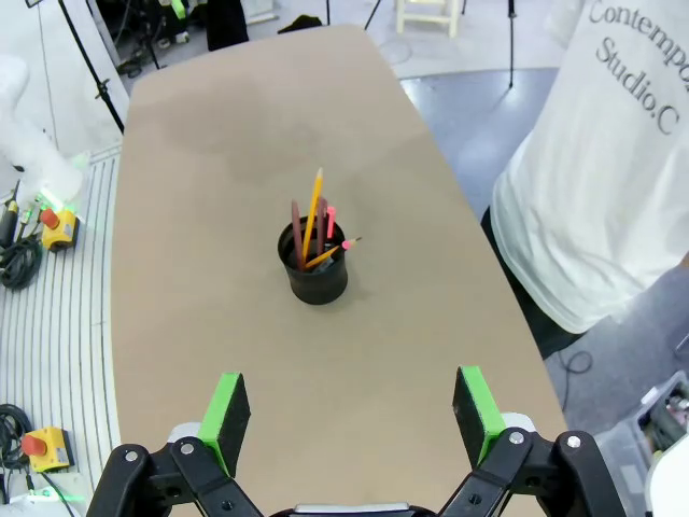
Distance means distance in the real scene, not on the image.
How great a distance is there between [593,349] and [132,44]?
3.794m

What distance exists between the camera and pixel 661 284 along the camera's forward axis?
1.515 meters

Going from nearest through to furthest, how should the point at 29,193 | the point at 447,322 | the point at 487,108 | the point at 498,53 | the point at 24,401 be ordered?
the point at 447,322, the point at 24,401, the point at 29,193, the point at 487,108, the point at 498,53

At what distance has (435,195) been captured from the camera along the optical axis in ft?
2.019

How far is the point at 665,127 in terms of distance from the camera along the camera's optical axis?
0.310 m

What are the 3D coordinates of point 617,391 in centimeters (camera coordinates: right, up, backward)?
(114.5, -52.0, -130.4)

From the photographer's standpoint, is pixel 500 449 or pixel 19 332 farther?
pixel 19 332

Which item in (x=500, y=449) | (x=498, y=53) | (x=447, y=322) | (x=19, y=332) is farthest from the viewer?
(x=498, y=53)

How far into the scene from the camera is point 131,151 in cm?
70.1

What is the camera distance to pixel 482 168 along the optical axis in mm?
1876

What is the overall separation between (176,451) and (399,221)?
1.750 feet

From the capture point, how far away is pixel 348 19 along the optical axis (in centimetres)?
252.4

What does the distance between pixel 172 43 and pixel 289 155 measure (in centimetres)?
272.7

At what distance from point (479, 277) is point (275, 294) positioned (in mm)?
297

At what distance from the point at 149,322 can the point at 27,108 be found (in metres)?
1.459

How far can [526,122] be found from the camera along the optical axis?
2039 mm

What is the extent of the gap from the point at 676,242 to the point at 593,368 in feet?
4.047

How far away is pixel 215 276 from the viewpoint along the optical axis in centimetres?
56.6

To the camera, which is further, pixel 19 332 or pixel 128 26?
pixel 128 26

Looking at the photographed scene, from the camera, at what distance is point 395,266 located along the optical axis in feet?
1.841

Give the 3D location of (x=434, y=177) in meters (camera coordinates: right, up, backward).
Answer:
(0.150, 0.152, -0.633)

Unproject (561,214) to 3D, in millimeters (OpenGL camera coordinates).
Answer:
(319, 78, -513)

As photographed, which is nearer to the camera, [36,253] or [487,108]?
[36,253]
